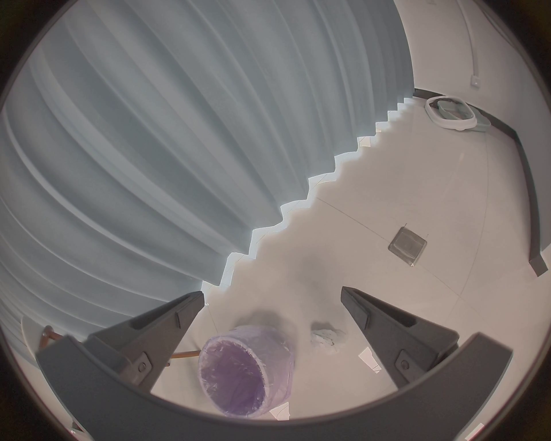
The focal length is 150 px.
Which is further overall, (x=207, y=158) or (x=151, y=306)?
(x=151, y=306)

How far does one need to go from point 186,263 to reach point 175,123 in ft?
1.599

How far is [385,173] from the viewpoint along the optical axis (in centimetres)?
57.1

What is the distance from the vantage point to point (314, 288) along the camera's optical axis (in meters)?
0.496

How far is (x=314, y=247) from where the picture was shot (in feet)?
1.895

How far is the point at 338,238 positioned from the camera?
54.7 centimetres

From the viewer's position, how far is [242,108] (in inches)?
14.30

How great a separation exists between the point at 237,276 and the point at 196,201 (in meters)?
0.406

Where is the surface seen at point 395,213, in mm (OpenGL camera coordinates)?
(471, 28, -480)

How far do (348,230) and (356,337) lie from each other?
1.254 feet

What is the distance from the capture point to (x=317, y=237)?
0.592 m

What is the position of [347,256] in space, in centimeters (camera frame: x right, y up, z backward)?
(26.5, -13.0, -49.9)

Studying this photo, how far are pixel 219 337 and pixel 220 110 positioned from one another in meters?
0.620

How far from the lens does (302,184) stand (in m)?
0.636

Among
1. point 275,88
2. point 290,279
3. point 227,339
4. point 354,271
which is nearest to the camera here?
point 227,339

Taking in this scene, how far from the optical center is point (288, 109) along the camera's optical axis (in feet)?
1.419

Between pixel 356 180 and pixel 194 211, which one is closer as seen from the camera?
pixel 194 211

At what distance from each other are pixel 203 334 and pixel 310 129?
3.431 ft

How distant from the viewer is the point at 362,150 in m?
0.699

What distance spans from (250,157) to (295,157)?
18.4cm

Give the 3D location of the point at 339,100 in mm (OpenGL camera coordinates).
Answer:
(273, 504, -482)

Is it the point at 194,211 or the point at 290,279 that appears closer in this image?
the point at 194,211

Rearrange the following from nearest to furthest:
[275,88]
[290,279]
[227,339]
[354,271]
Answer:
[227,339] → [275,88] → [354,271] → [290,279]
